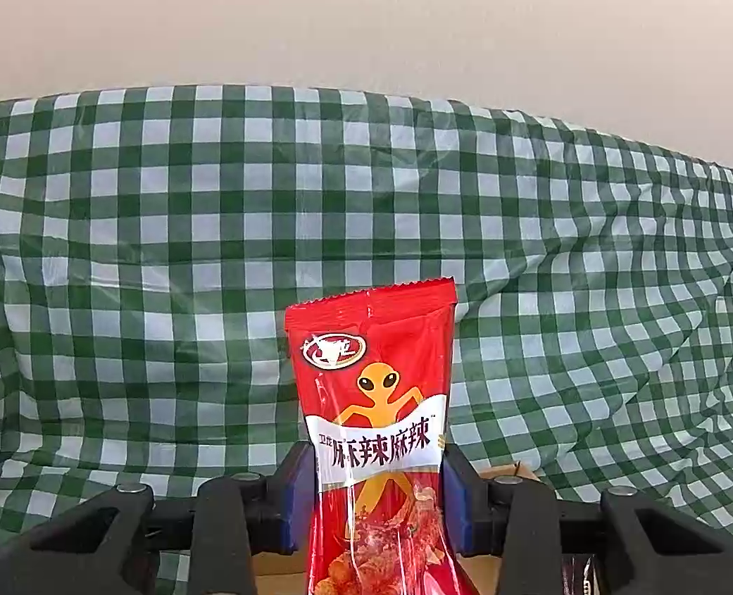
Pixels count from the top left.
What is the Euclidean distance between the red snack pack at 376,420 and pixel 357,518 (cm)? Approx. 3.0 centimeters.
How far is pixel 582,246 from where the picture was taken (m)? Approx. 0.722 meters.
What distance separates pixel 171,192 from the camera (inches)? Approx. 22.6 inches.
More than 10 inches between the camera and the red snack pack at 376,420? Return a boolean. False
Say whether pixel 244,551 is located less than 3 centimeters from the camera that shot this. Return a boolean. False
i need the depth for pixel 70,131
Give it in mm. Approx. 534 millimeters.
